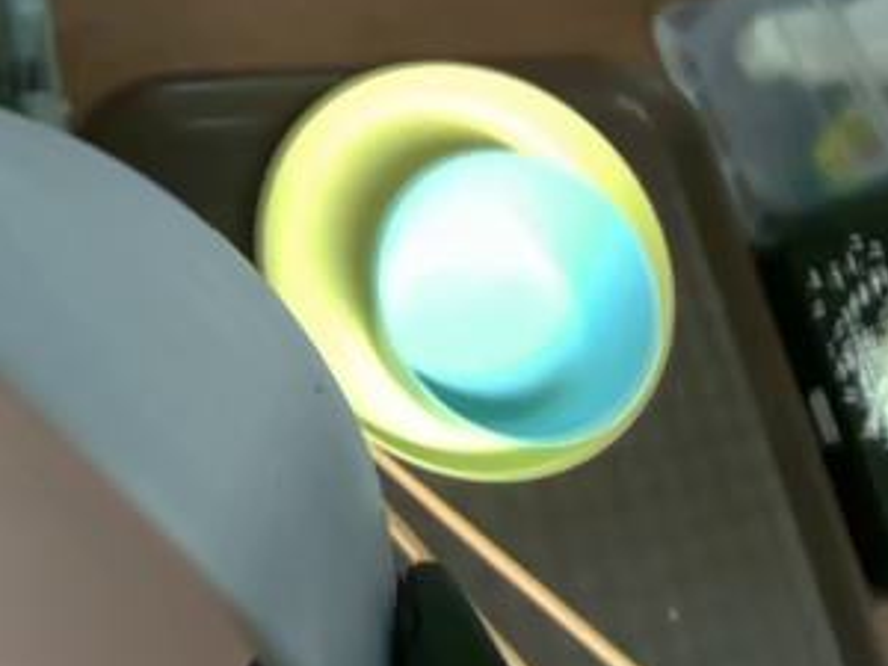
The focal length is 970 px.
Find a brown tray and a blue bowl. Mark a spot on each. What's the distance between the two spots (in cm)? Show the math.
Brown tray: at (682, 540), depth ≈ 41.4 cm
Blue bowl: at (516, 294), depth ≈ 42.6 cm
Difference across the image ≈ 12.7 cm
Depth difference = 42.6 - 41.4 = 1.2 cm
Total distance = sqrt(difference across the image^2 + depth difference^2) = sqrt(12.7^2 + 1.2^2) = 12.8 cm
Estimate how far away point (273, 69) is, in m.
0.438
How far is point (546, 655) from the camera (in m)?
0.380
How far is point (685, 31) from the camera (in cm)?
51.0
